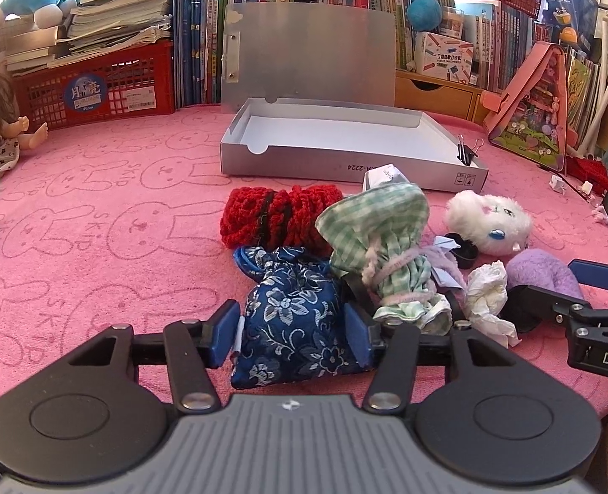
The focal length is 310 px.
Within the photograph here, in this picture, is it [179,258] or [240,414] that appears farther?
[179,258]

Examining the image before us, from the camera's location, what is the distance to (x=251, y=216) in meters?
0.20

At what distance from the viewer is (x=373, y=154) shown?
0.978 ft

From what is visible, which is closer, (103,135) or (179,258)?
(179,258)

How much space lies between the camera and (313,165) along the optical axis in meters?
0.30

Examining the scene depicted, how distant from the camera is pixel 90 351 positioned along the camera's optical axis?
2.95 inches

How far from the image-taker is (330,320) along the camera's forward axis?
0.14 metres

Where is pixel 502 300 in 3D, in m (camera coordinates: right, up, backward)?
(0.131, -0.036, -0.176)

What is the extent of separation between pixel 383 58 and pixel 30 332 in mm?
623

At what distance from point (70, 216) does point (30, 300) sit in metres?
0.11

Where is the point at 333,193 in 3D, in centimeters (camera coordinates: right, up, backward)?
(2.0, 3.6, -21.0)

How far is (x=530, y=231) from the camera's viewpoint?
8.94 inches

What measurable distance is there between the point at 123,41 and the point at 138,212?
32.9 centimetres

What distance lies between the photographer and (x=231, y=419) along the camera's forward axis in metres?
0.06

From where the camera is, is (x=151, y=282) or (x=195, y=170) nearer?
(x=151, y=282)

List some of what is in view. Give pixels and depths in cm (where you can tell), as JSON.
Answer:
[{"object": "open grey box", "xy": [335, 142]}, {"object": "blue floral pouch", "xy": [297, 319], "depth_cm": 13.3}, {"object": "red basket", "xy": [95, 91], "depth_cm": 45.0}, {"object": "red knitted roll", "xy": [276, 218], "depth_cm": 20.1}, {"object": "green checked pouch", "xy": [381, 243], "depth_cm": 16.8}]

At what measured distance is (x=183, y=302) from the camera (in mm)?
186

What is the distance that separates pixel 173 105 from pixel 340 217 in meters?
0.49
